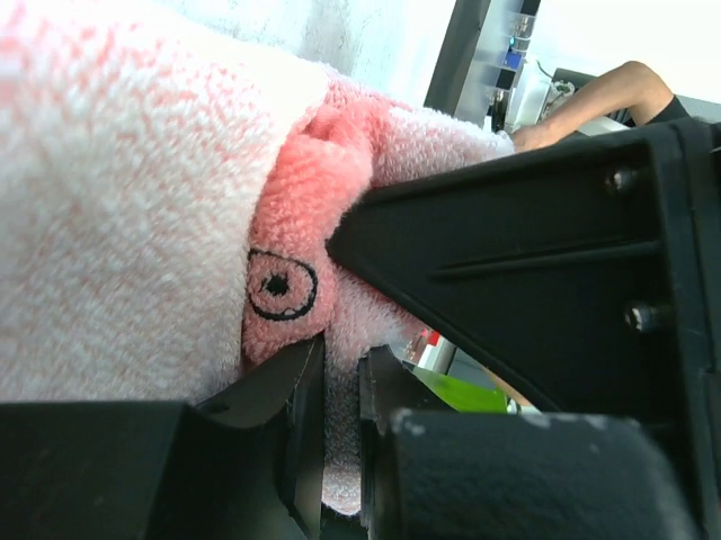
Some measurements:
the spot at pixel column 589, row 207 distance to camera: 99 millimeters
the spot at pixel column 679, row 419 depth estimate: 90 millimeters
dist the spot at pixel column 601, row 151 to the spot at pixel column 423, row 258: 45 millimeters
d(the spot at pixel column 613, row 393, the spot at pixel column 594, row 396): 4 millimeters
